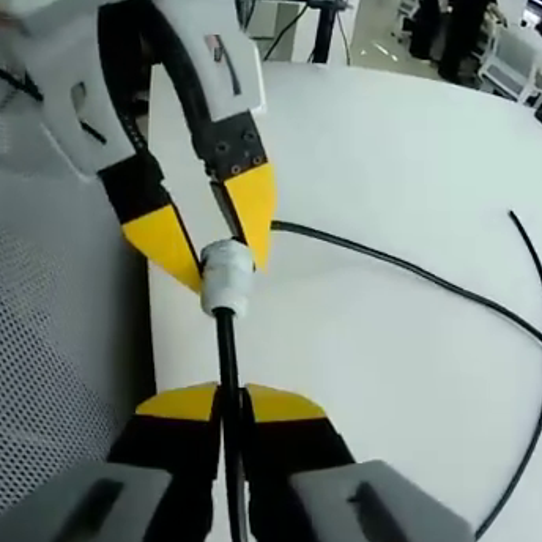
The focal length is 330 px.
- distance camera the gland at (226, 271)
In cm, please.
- roughly 12.5 centimeters
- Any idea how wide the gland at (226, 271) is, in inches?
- roughly 0.8 inches
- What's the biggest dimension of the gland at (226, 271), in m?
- roughly 0.027 meters
